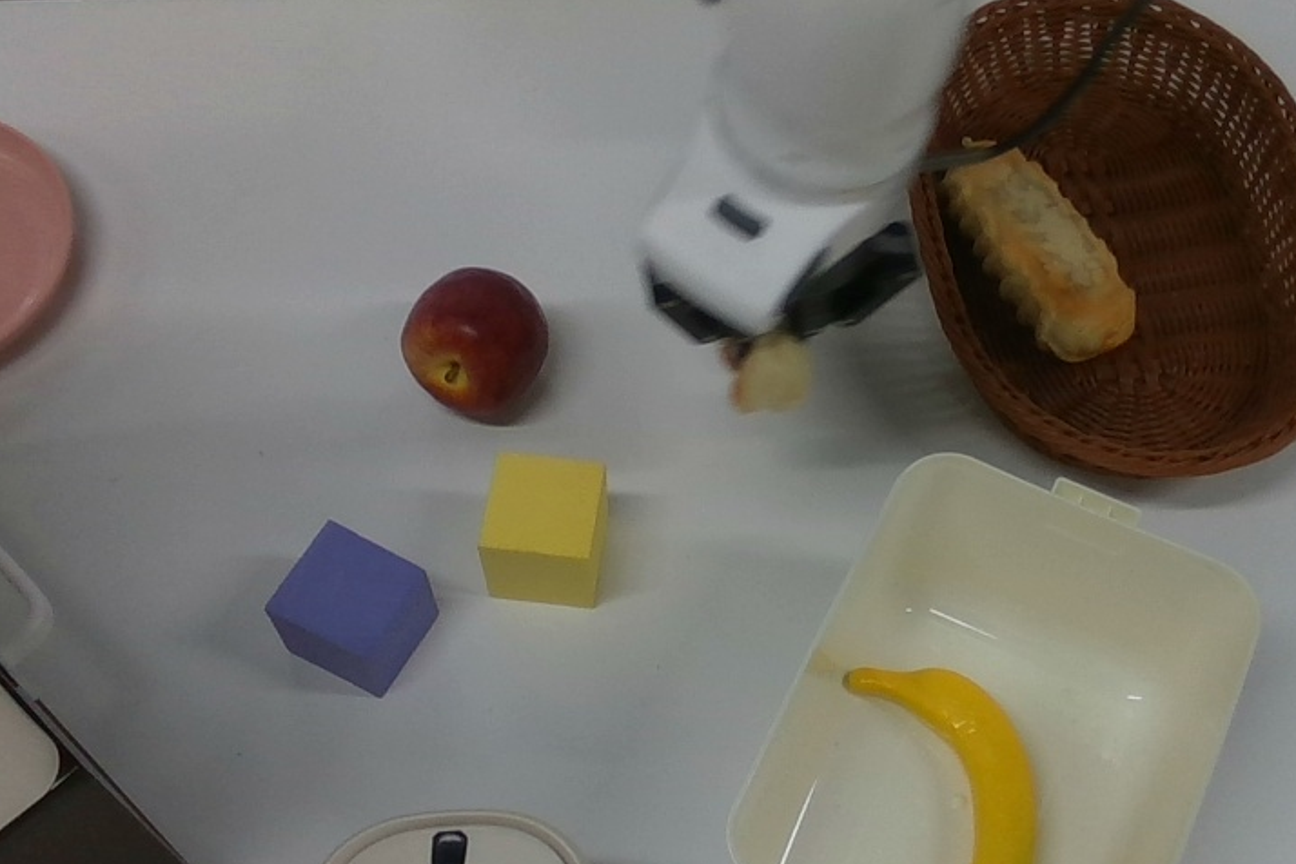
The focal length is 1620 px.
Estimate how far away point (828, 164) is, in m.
0.61
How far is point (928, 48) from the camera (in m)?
0.55
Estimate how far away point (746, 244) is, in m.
0.63
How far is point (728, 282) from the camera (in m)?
0.63
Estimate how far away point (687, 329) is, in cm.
78.5
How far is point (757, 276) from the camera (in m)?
0.63
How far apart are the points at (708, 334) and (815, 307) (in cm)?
5.6
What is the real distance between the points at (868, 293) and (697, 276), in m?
0.17
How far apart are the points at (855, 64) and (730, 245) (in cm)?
10.5
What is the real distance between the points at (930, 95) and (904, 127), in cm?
2.2
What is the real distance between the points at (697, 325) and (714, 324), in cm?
1.5
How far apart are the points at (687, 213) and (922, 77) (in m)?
0.12
